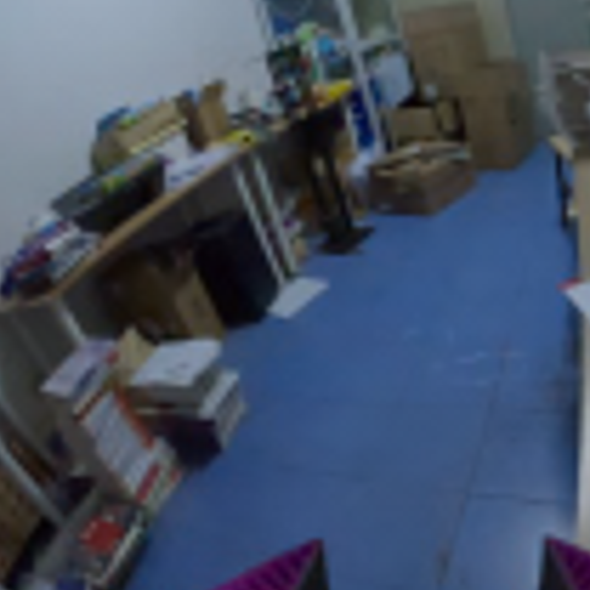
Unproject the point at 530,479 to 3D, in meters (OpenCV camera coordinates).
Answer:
(0.574, 0.458, 1.076)

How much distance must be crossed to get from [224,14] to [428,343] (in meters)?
2.559

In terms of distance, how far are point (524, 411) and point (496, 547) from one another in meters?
0.449

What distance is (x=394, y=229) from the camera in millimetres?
2653

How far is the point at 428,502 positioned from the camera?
1.151 meters

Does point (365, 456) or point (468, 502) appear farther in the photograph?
point (365, 456)

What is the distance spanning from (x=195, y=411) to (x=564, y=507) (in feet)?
3.726

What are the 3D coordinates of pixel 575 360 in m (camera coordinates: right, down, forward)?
(0.865, 0.191, 1.359)

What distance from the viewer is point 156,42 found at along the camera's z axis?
244.5cm

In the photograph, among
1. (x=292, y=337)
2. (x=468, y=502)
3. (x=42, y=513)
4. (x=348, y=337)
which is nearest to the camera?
(x=468, y=502)

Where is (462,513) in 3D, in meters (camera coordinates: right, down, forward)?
(0.393, 0.533, 1.080)

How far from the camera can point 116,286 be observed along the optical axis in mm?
2041

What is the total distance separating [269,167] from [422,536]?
2271mm

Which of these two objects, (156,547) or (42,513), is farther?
(42,513)

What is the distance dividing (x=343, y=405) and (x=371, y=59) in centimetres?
261.3

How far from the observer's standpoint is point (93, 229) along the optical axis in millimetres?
1675

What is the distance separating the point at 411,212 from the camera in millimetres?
2748

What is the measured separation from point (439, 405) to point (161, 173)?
135.9 cm

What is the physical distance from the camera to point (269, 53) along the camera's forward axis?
228.7cm

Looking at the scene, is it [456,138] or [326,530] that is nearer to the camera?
[326,530]

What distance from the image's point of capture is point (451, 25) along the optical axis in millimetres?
2728

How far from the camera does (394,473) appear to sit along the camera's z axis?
1.272 metres

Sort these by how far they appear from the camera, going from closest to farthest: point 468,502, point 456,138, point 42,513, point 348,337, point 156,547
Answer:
point 468,502 → point 156,547 → point 42,513 → point 348,337 → point 456,138
